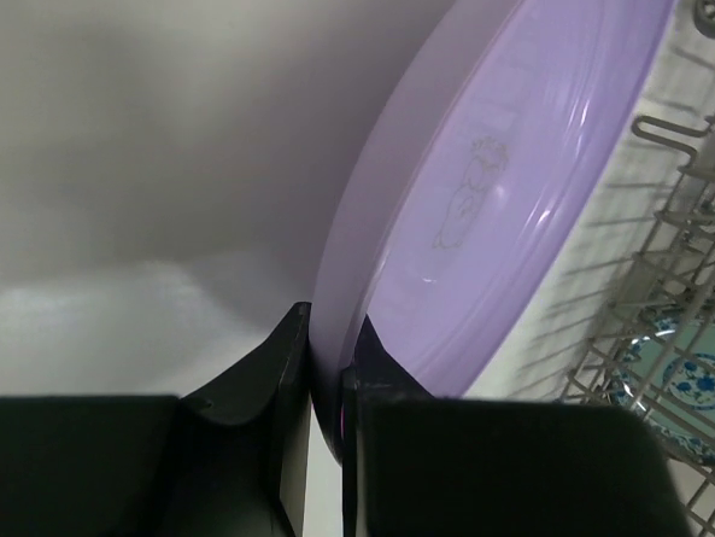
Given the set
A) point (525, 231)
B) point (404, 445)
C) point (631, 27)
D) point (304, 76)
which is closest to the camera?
point (404, 445)

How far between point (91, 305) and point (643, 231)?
41.7cm

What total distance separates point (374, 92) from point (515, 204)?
0.081 meters

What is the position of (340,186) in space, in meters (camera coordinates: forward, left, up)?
(0.167, 0.006, 0.029)

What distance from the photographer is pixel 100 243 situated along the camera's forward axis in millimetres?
126

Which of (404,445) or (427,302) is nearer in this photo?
(404,445)

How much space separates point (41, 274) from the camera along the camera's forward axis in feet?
0.394

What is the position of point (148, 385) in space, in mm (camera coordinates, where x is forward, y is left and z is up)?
(159, 71, -40)

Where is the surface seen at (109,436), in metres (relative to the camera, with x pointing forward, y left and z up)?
(0.032, 0.017, -0.012)

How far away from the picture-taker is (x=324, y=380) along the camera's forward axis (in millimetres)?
105

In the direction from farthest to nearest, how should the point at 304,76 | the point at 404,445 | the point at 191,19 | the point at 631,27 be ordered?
the point at 631,27 > the point at 304,76 > the point at 191,19 > the point at 404,445

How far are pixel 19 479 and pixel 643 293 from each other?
0.475 m

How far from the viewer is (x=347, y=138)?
0.159 metres

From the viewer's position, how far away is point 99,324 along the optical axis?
137 millimetres

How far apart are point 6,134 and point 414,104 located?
8.9cm

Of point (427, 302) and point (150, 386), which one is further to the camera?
point (427, 302)

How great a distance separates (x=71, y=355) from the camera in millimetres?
136

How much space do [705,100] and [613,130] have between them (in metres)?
0.201

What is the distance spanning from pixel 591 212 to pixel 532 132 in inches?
6.60

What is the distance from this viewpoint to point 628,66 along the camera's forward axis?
0.188m

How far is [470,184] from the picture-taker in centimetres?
16.6

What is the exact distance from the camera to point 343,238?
0.096m

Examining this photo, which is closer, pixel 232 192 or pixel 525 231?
pixel 232 192
